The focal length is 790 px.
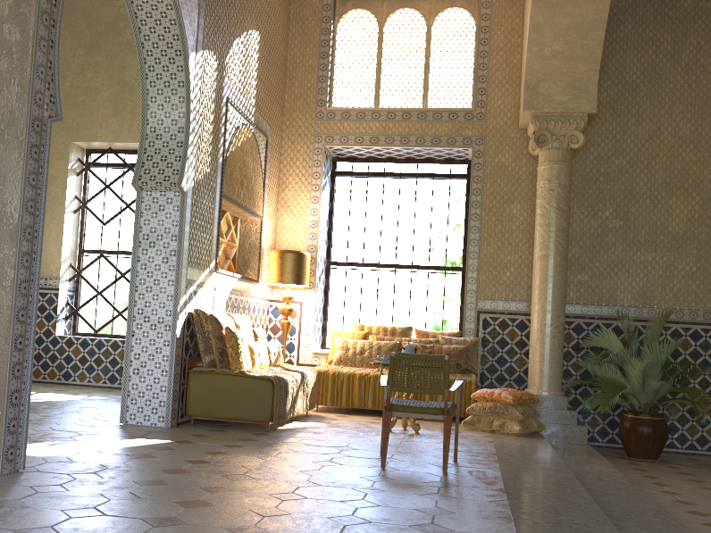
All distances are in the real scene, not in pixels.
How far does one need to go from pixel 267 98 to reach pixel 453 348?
220 inches

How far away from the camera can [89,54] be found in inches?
640

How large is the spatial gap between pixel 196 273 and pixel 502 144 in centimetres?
672

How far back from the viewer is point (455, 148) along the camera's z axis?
49.4 feet

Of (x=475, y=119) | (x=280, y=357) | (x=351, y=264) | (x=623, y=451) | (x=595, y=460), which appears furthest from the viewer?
(x=351, y=264)

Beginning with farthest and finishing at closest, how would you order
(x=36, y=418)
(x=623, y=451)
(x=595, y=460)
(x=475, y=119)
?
1. (x=475, y=119)
2. (x=623, y=451)
3. (x=595, y=460)
4. (x=36, y=418)

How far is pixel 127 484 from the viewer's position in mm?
6477

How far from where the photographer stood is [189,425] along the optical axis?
10.6 meters

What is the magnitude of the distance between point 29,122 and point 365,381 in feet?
26.5

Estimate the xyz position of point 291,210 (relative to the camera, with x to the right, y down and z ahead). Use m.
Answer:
(-1.24, -1.09, 15.33)

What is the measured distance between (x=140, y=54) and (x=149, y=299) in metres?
3.21

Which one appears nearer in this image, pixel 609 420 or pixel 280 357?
pixel 280 357

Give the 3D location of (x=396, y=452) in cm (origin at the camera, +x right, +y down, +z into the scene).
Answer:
(48, 221, 936)

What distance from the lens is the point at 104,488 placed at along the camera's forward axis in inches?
246

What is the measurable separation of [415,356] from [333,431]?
3055 millimetres

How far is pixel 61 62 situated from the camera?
16336 mm

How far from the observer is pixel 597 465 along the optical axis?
10.6 metres

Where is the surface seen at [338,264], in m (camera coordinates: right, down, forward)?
(-0.34, -0.03, 16.07)

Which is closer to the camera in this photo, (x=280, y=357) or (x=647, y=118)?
(x=280, y=357)

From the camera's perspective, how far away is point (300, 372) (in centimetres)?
1209

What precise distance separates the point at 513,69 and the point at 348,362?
626 cm

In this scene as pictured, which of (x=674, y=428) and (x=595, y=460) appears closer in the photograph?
(x=595, y=460)

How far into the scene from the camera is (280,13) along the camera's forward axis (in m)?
14.9
